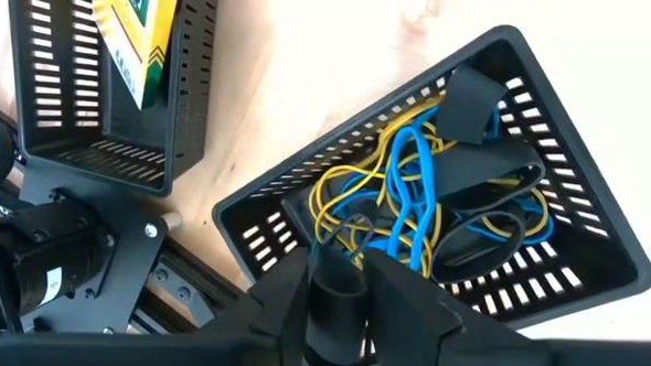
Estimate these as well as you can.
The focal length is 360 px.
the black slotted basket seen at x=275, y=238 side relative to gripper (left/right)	left
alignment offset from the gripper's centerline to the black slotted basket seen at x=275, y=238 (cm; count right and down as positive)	(-3, 4)
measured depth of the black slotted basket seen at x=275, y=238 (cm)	21
